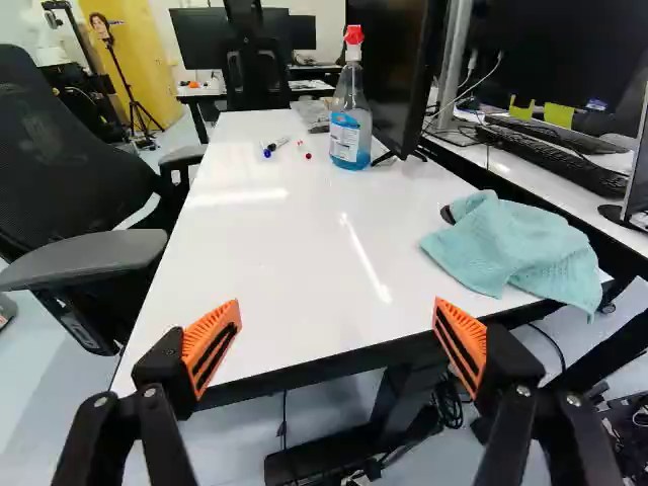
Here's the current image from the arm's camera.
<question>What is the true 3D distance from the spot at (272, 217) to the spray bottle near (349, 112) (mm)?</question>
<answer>Roughly 297 millimetres</answer>
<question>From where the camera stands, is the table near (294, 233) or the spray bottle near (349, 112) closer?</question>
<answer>The table</answer>
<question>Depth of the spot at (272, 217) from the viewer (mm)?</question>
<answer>Roughly 428 millimetres</answer>
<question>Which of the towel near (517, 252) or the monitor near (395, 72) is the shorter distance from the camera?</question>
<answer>The towel</answer>
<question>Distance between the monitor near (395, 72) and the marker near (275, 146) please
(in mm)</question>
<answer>Roughly 356 millimetres</answer>
